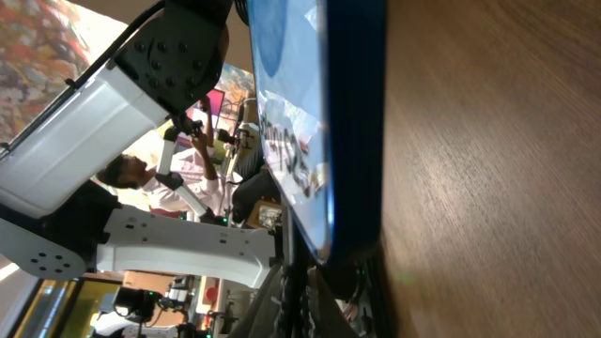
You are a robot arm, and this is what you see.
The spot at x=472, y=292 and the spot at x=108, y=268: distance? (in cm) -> 38.9 cm
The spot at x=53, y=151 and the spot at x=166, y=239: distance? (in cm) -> 14.6 cm
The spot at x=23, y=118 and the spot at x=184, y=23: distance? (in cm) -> 347.2 cm
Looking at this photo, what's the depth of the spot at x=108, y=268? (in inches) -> 13.2 in
